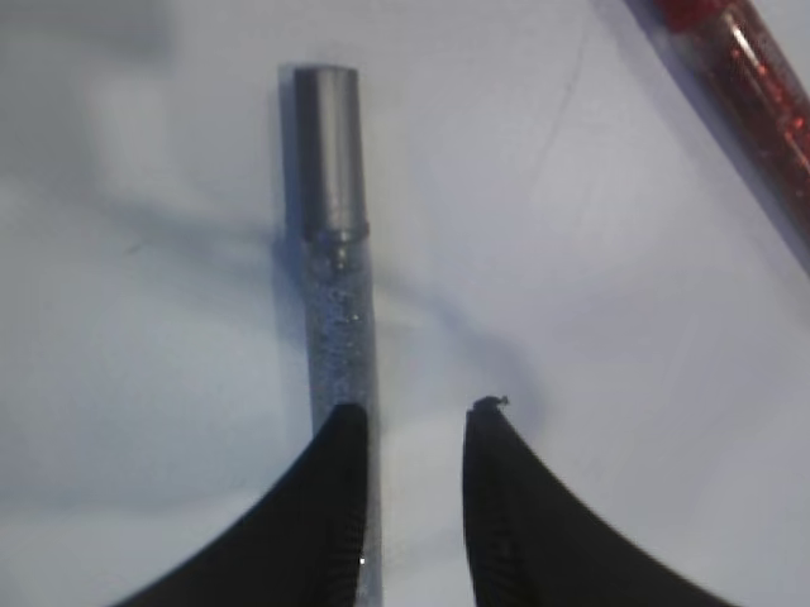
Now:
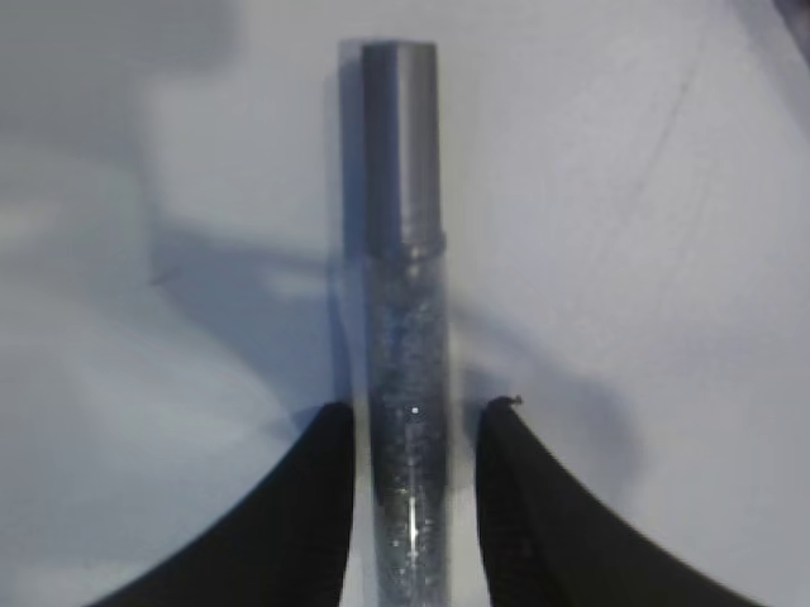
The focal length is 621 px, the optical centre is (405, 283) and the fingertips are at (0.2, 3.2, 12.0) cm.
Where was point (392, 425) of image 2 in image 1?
[324, 383]
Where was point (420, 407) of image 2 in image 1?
[346, 368]
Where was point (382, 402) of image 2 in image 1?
[314, 362]
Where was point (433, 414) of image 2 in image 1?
[357, 374]
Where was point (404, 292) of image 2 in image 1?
[332, 270]
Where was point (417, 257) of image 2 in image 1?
[343, 240]
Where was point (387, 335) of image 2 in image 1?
[319, 303]
